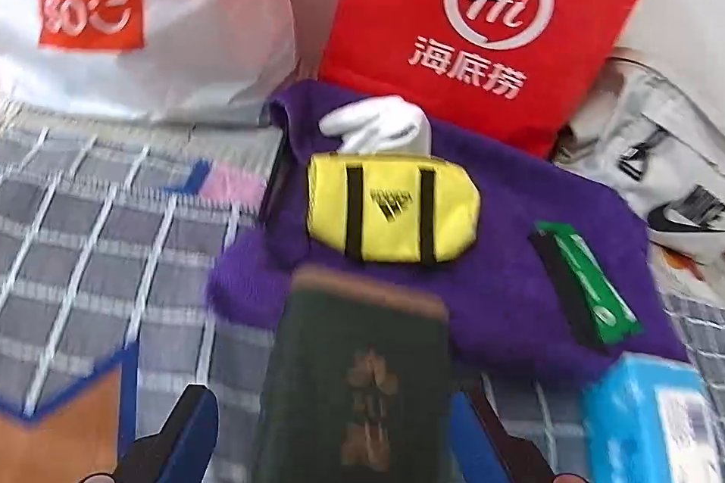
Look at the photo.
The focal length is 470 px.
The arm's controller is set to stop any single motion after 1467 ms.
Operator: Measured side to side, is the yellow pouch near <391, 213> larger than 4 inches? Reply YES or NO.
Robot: NO
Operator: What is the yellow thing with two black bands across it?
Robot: It is a small duffel-shaped pouch with an Adidas logo.
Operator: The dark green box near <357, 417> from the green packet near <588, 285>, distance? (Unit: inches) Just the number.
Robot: 10.6
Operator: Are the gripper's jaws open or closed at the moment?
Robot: The gripper is open, with its two jaws spread apart.
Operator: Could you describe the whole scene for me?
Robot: Various items are laid out on a grey checked cover, with a purple cloth spread over part of it. A yellow pouch, a white item and a green packet rest on the purple cloth, while a dark box-like object with gold markings sits in front. Bags stand along the back, including a bright red one, and a light blue box is at the lower right.
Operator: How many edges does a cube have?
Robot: A cube has 12 edges.
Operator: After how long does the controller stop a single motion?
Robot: It stops a single motion after 1467 ms.
